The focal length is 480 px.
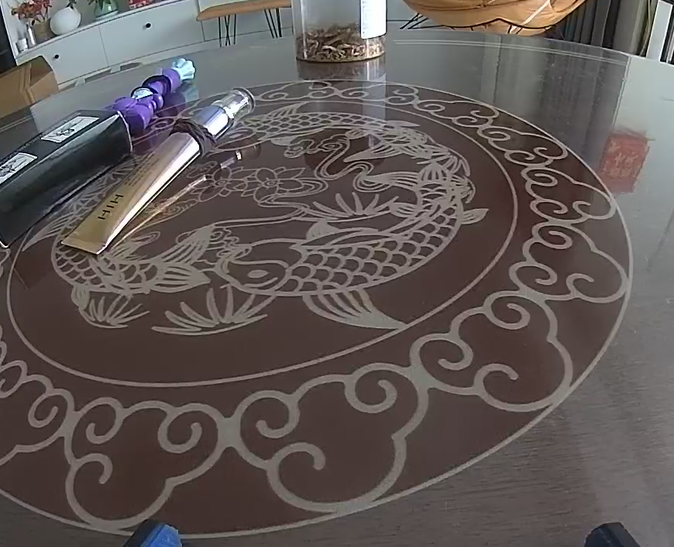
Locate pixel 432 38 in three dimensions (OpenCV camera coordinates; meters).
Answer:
(0.096, -0.266, 0.476)

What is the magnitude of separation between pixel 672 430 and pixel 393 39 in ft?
1.538

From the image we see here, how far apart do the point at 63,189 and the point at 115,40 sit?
2819 millimetres

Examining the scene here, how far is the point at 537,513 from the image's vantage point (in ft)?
0.347

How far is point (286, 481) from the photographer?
119 mm

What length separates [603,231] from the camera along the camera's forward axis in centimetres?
19.9

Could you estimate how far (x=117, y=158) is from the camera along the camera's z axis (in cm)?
28.1

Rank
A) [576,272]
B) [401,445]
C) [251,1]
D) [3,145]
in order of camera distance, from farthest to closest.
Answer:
[251,1], [3,145], [576,272], [401,445]

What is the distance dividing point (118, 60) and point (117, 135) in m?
2.802

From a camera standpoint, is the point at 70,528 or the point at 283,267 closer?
the point at 70,528

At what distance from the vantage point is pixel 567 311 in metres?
0.161

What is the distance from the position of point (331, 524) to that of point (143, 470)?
0.194ft

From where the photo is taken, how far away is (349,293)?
17.3cm

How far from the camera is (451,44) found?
454 millimetres

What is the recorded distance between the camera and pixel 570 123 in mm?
298

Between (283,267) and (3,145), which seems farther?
(3,145)

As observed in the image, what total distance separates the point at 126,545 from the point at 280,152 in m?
0.220

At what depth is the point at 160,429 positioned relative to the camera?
0.135 m

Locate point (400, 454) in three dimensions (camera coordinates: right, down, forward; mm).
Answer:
(17, 49, 123)

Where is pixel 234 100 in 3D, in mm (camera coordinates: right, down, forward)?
(-64, -110, 280)

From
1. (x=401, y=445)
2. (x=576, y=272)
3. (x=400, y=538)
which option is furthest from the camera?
(x=576, y=272)

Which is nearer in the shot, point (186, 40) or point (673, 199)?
point (673, 199)

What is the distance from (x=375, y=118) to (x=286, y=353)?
0.193 m
